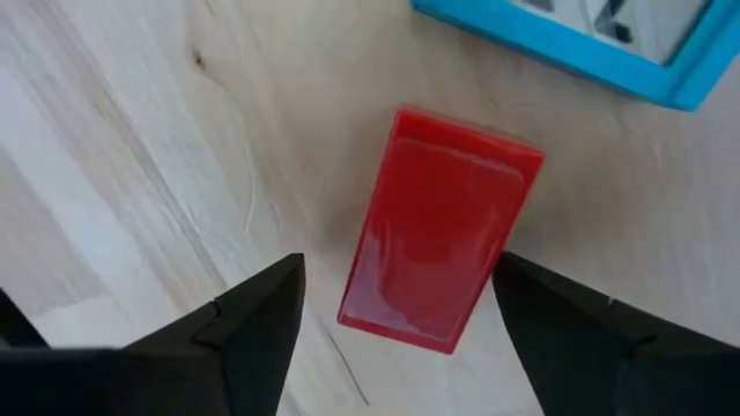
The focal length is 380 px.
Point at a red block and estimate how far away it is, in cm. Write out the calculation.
Location: (442, 228)
Edge pixels: (367, 213), (500, 253)
Span in the image = sqrt((500 - 367)^2 + (253 - 213)^2) = 139 px
True span ≈ 3.4 cm
Distance = focal length * true span / span in the image = 380 * 3.4 / 139 = 9.3 cm
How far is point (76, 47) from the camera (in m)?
0.105
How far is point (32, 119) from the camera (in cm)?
11.6
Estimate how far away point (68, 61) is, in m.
0.107
